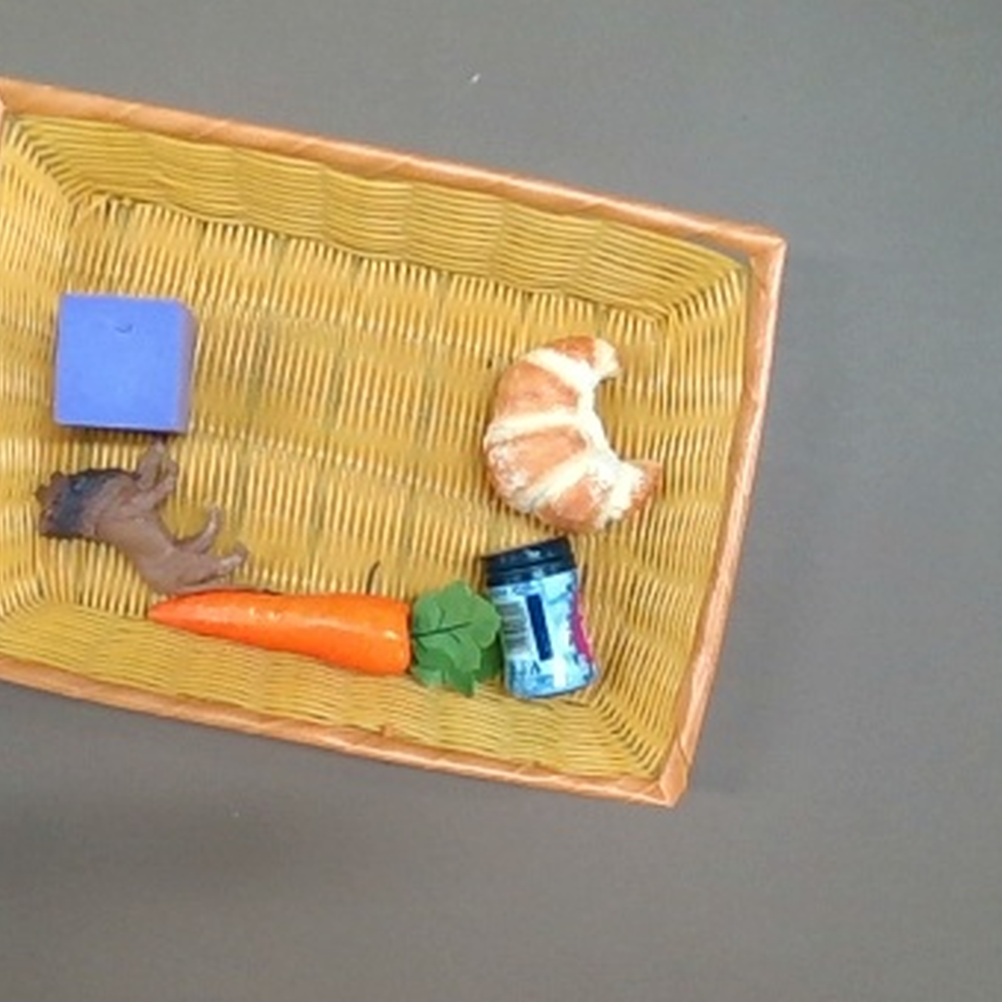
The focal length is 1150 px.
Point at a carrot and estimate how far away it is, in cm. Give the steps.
Location: (343, 629)
Endpoints: (165, 599), (412, 640)
Size in pixels = √((412 - 165)² + (640 - 599)²) = 250 px
Physical size ≈ 13.4 cm
Distance = focal length × physical size / size in pixels = 1150 × 13.4 / 250 = 61.6 cm
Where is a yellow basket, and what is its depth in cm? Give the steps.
Location: (361, 284)
Endpoints: (280, 736), (390, 154)
Size in pixels = √((390 - 280)² + (736 - 154)²) = 592 px
Physical size ≈ 28.5 cm
Distance = focal length × physical size / size in pixels = 1150 × 28.5 / 592 = 55.4 cm
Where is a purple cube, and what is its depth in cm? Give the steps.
Location: (125, 349)
Endpoints: (53, 358), (189, 368)
Size in pixels = √((189 - 53)² + (368 - 358)²) = 136 px
Physical size ≈ 6.5 cm
Distance = focal length × physical size / size in pixels = 1150 × 6.5 / 136 = 55.0 cm
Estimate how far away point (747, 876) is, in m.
0.64
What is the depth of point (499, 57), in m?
0.59
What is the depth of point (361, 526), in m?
0.62
